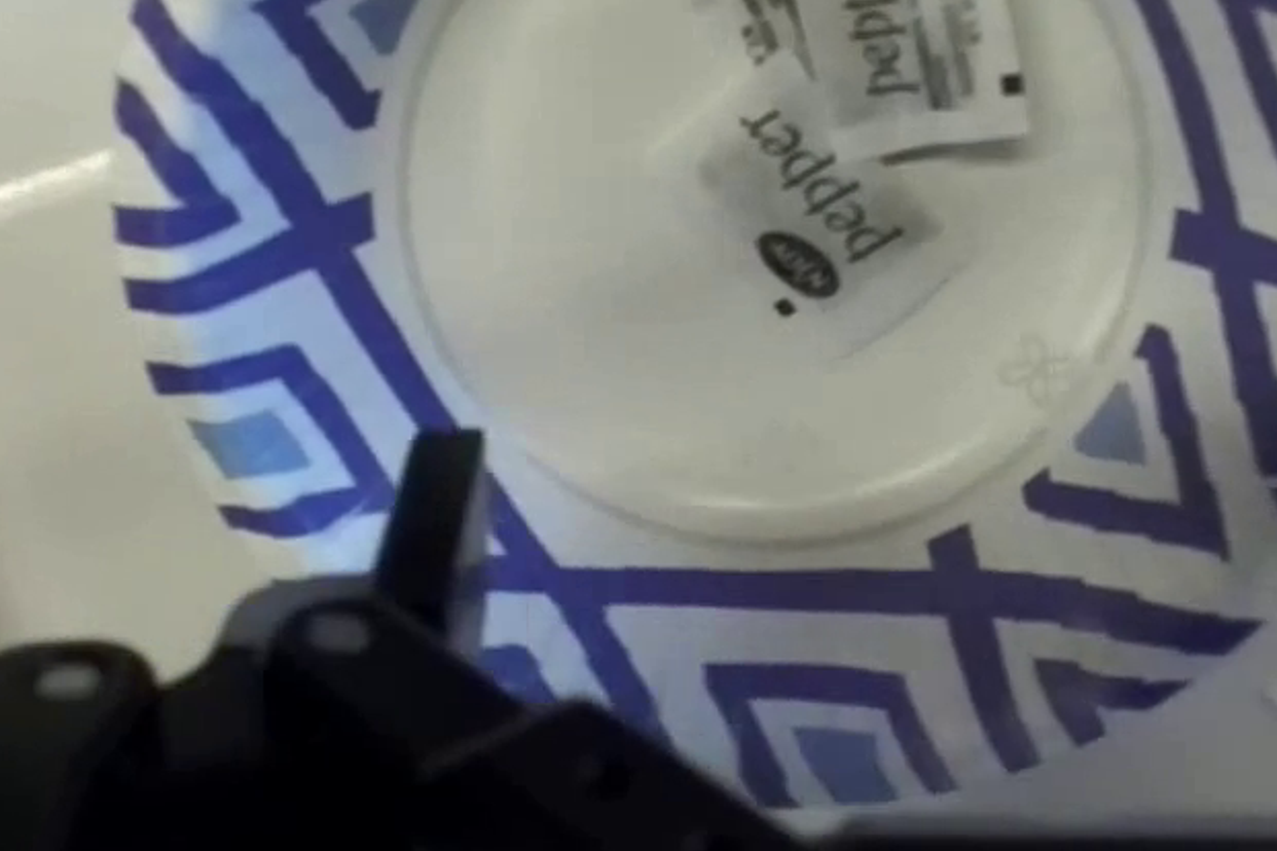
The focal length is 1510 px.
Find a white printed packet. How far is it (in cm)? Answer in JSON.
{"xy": [815, 214], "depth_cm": 19.9}
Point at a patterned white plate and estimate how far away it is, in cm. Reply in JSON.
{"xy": [881, 564], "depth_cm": 20.9}
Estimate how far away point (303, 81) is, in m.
0.183
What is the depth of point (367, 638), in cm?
11.4
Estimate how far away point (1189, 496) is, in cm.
18.2
